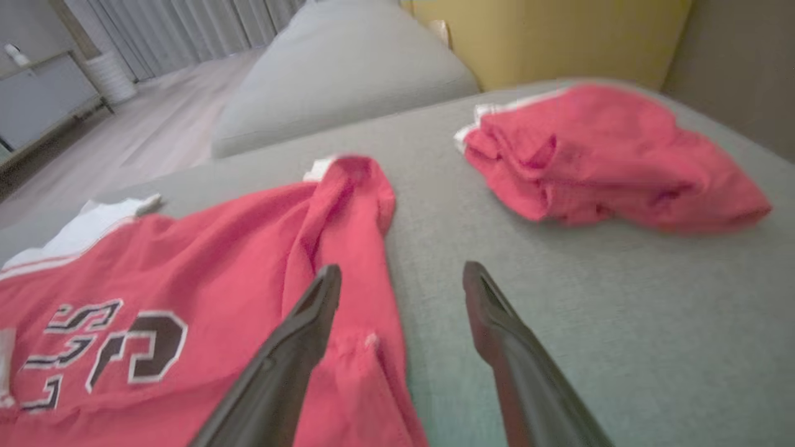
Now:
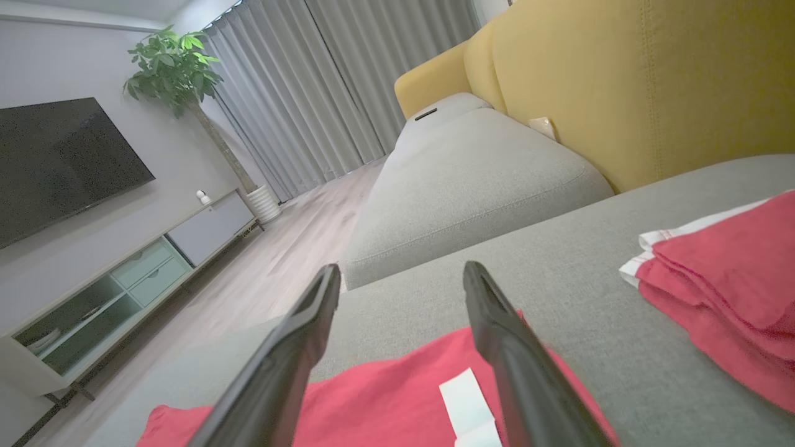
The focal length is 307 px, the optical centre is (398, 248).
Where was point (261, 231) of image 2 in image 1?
[109, 113]
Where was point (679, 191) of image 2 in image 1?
[523, 93]
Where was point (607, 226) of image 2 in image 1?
[460, 112]
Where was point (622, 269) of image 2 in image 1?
[456, 136]
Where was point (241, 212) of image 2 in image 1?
[78, 84]
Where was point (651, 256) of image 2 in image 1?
[478, 124]
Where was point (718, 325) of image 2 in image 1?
[505, 169]
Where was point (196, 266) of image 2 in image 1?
[15, 149]
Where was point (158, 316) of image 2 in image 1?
out of view
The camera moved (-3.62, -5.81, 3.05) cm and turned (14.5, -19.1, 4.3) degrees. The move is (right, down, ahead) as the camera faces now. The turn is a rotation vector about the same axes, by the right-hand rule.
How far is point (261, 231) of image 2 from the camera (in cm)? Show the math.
In image 1: (109, 113)
Lens distortion: too large to triangulate
Estimated depth: about 324.6 cm
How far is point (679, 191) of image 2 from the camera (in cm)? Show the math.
In image 1: (523, 93)
Lens distortion: too large to triangulate
Estimated depth: about 33.3 cm
